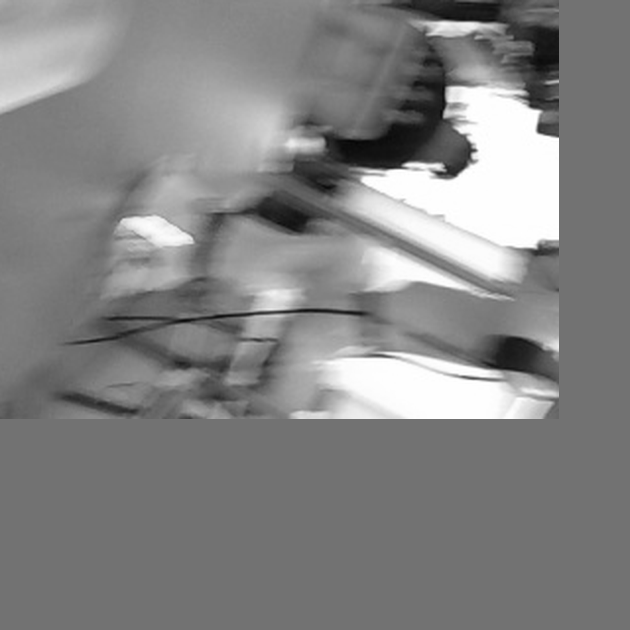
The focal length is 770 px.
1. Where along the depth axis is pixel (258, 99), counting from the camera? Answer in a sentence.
Its depth is about 5.3 ft.
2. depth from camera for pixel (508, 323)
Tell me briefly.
3.0 ft.
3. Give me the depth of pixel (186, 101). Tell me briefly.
Roughly 4.1 ft from the viewpoint.
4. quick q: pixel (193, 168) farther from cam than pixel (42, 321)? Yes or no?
yes
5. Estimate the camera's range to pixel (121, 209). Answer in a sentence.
I'd say 4.0 ft.
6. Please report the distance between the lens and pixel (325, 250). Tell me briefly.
Looks like 3.8 ft.
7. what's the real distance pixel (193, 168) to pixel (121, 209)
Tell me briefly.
approx 0.9 ft
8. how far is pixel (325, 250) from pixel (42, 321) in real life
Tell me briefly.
Estimated: 1.4 ft.
